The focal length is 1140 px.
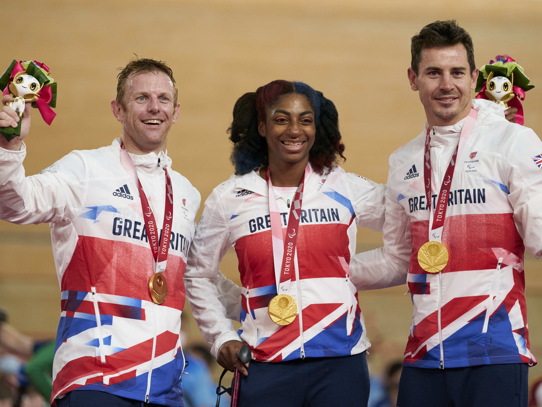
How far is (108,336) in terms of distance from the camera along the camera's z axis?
4.40m

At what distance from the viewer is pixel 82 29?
14236 millimetres

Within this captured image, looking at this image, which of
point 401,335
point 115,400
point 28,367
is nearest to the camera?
point 115,400

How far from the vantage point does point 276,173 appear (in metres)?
5.25

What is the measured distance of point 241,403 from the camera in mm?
4684

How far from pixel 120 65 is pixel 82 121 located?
0.92 metres

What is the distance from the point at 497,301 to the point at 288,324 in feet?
2.92

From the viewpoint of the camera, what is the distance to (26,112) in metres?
4.17

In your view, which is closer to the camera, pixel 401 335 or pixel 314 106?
pixel 314 106

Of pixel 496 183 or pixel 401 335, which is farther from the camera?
pixel 401 335

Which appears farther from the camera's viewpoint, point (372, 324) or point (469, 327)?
point (372, 324)

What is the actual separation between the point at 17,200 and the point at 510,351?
188 centimetres

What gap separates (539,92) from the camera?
1433 cm

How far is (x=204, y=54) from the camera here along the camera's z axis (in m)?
14.4

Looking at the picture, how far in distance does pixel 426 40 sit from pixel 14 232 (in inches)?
374

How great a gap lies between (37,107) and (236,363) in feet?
4.46

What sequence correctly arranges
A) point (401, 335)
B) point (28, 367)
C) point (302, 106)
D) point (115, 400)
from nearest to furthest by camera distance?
point (115, 400) → point (302, 106) → point (28, 367) → point (401, 335)

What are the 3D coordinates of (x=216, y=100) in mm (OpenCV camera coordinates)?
(-696, -1311, 14464)

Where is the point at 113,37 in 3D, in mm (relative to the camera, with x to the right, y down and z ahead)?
(-1980, -2089, 14336)

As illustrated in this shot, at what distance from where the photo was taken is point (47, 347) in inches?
388

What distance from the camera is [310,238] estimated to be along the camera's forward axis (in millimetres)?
4894

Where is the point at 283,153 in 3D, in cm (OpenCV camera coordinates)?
(6, -22, 506)

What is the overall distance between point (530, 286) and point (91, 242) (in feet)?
31.5
